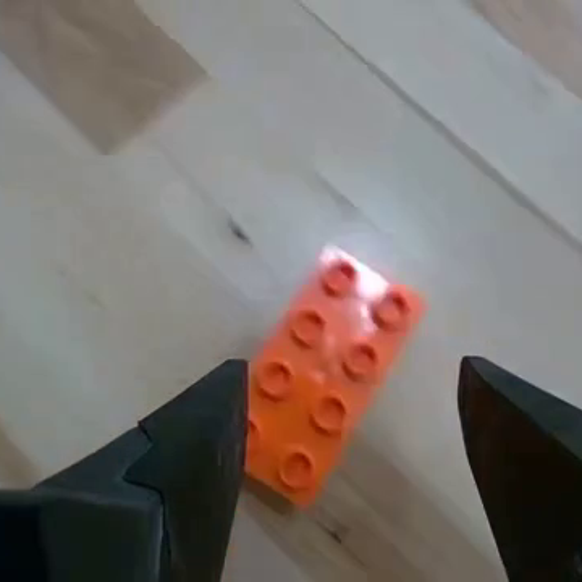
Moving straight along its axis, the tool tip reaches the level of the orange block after 1in.
